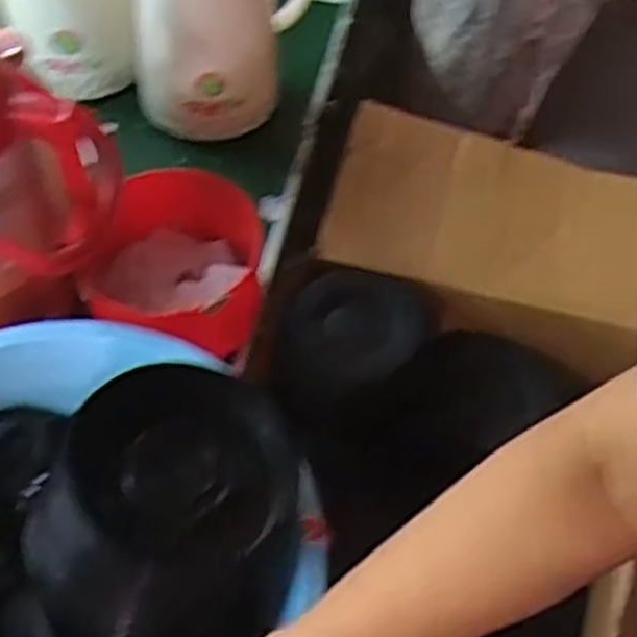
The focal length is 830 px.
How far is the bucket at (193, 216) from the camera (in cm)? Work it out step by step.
Opposite edges: (81, 276), (253, 332)
Actual size ≈ 17.5 cm
Apparent size = sqrt((253 - 81)^2 + (332 - 276)^2) = 181 px
Depth = focal length * actual size / apparent size = 830 * 17.5 / 181 = 80.2 cm
